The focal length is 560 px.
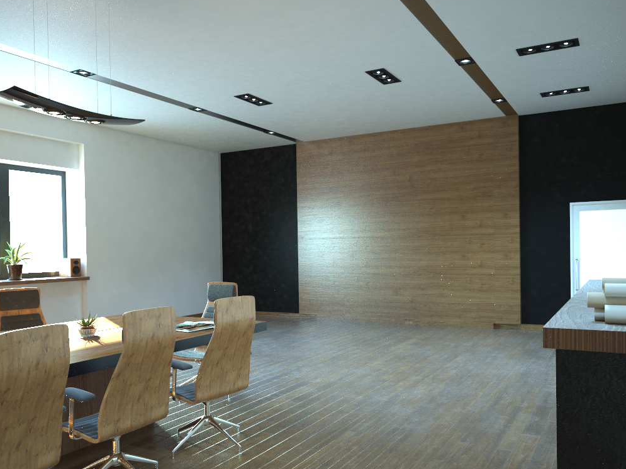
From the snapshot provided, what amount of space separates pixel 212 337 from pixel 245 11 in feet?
10.5

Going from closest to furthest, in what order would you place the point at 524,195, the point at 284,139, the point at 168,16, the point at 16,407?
the point at 16,407
the point at 168,16
the point at 524,195
the point at 284,139

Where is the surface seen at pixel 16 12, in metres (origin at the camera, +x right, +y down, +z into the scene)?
(-2.76, -2.07, 5.27)

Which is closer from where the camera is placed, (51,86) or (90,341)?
(90,341)

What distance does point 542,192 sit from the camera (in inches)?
376

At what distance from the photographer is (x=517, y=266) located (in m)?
9.62

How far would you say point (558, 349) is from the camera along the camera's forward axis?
149 cm

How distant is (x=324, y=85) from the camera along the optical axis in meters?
7.79

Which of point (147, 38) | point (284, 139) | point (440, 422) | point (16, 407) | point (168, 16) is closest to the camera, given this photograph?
point (16, 407)

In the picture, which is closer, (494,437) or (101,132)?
(494,437)

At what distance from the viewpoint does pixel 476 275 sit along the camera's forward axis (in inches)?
392

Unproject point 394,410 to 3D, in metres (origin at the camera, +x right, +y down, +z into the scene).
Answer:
(0.73, 1.58, 4.94)

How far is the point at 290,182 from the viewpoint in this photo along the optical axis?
1199 centimetres

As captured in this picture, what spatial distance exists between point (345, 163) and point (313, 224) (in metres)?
1.41

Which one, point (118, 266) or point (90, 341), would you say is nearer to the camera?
point (90, 341)

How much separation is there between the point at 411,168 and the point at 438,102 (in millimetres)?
1953

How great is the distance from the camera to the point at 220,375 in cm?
400

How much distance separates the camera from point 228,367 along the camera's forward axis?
4.05 m

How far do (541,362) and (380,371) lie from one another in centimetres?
209

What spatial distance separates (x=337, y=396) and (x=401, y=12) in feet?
12.4

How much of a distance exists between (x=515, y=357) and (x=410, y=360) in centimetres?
139

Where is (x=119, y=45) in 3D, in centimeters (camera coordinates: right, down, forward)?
(-211, -206, 615)

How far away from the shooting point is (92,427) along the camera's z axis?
326cm
